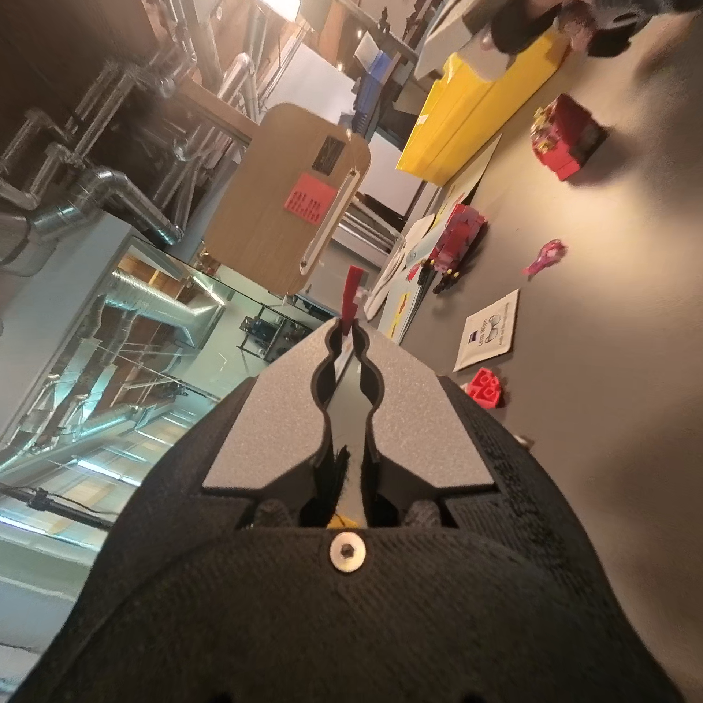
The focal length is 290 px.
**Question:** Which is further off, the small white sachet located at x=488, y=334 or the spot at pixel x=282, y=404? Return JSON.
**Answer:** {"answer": "small white sachet located at x=488, y=334"}

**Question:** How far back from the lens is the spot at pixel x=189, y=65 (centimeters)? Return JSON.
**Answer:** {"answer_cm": 249.3}

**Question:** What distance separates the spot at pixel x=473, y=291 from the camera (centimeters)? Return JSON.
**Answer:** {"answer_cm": 26.6}

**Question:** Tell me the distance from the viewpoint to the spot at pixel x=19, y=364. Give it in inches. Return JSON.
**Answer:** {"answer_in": 93.3}

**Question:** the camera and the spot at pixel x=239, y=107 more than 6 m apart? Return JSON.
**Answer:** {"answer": false}

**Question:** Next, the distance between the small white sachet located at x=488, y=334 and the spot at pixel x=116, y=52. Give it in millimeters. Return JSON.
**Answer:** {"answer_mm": 3735}

